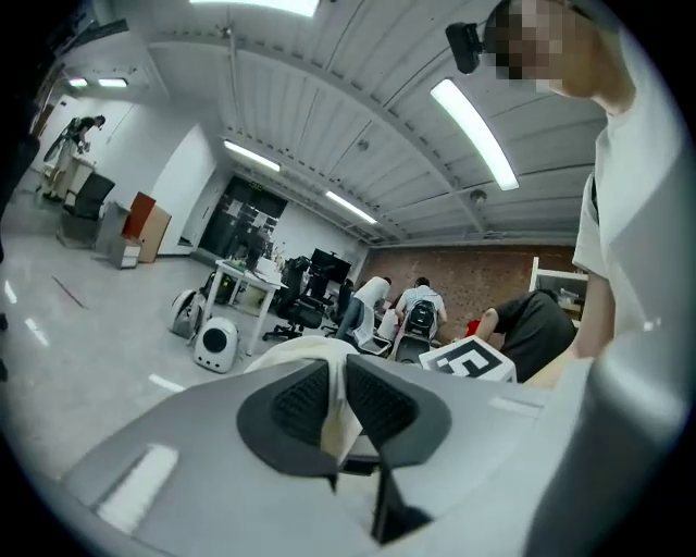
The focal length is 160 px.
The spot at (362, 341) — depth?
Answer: That's 6.8 feet.
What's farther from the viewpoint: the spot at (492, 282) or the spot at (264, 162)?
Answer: The spot at (264, 162) is farther.
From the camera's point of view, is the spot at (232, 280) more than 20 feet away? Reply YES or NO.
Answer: NO
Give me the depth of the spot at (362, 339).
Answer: Looks like 6.9 feet.
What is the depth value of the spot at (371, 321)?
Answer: 7.0 feet from the camera.
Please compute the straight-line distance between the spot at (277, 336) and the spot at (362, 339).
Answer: Best guess: 3.8 feet.
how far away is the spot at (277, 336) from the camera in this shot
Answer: It's 6.9 feet away.
